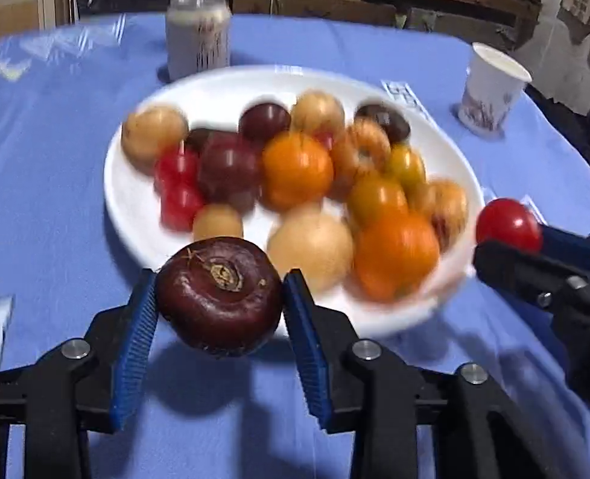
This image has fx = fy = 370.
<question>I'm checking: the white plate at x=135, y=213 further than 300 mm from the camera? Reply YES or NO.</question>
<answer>NO.</answer>
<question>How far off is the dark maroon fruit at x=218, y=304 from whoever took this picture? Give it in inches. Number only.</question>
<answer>4.2</answer>
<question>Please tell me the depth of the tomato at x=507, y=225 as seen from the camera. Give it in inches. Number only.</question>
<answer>5.3</answer>
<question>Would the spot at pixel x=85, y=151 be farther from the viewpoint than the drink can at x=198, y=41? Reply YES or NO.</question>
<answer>NO.</answer>
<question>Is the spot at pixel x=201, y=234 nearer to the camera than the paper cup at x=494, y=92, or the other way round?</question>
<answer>spot at pixel x=201, y=234</answer>
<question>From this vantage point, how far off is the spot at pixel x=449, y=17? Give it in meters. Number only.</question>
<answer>1.141</answer>
